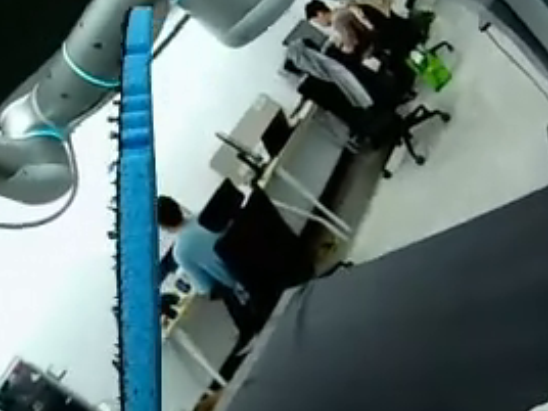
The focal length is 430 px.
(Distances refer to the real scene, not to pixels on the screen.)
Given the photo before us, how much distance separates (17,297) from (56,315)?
1.058ft

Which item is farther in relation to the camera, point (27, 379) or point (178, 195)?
point (178, 195)

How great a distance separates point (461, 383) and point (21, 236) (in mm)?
3148

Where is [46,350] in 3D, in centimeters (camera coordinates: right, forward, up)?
(-155.8, 257.2, -100.6)

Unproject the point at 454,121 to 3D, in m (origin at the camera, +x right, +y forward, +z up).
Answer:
(1.268, 2.760, 0.590)

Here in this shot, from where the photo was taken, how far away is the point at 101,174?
3214 millimetres

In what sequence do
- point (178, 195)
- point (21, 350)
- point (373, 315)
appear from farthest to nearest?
point (178, 195), point (21, 350), point (373, 315)

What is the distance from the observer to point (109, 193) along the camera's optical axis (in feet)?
10.46

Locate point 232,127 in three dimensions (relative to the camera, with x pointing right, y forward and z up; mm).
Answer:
(-360, 3896, 707)

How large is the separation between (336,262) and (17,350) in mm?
2352

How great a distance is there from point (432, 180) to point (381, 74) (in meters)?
0.86

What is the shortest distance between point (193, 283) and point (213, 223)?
642mm

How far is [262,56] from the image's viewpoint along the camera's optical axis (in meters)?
4.38

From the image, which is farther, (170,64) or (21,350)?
(170,64)

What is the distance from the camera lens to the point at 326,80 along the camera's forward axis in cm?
272.7

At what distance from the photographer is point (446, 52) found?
3.77 metres

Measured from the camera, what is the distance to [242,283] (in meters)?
2.33

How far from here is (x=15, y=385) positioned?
2143mm

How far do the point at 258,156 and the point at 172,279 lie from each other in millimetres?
1285

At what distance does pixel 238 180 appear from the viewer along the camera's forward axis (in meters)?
3.61

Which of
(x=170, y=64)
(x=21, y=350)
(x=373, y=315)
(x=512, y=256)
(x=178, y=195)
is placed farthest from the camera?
(x=170, y=64)

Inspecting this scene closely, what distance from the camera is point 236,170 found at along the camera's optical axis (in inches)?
142.48

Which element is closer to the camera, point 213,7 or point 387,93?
point 213,7
